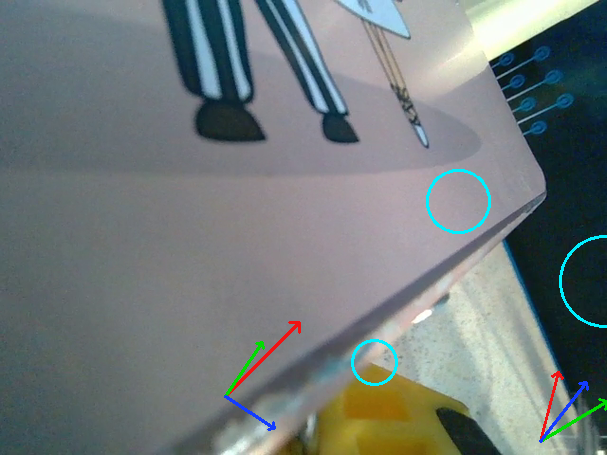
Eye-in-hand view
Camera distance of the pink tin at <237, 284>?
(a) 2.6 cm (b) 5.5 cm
b
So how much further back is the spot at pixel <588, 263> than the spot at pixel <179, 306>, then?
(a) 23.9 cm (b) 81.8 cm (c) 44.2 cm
c
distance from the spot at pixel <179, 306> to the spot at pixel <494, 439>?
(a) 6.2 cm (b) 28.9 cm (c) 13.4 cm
b
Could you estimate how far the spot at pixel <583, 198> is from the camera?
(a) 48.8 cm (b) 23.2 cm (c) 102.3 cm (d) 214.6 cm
a
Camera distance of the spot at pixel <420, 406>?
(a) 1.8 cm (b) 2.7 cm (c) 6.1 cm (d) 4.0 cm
c
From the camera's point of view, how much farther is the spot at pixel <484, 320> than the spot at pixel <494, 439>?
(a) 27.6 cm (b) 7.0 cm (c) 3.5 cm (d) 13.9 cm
b
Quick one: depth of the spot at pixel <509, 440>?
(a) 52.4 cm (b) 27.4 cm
b
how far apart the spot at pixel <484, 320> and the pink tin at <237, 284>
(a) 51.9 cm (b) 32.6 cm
b
